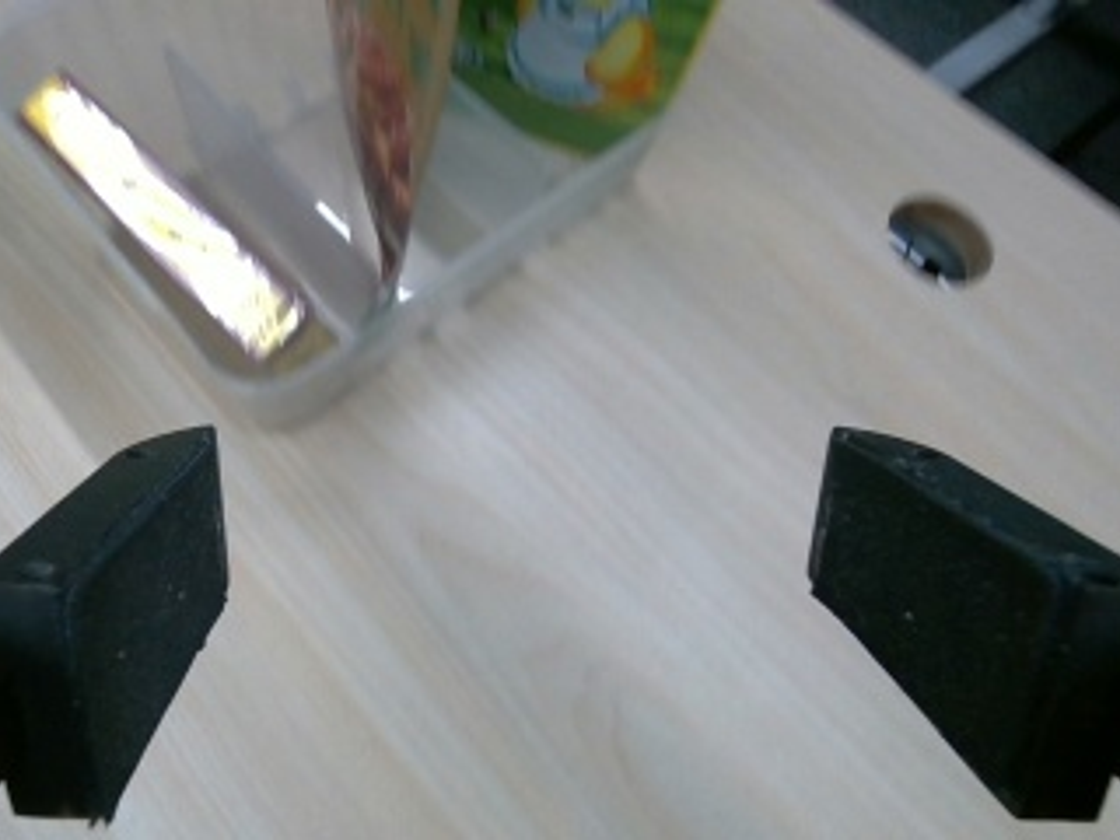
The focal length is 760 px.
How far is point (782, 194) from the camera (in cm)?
35.0
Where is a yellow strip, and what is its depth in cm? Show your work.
Location: (159, 211)
Opposite edges: (137, 240), (184, 193)
Span in pixels = √((184 − 137)² + (240 − 193)²) = 66 px
Actual span ≈ 2.1 cm
Depth = focal length × actual span / span in pixels = 760 × 2.1 / 66 = 24.2 cm
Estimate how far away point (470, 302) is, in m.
0.315
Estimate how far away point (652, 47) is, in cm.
28.4
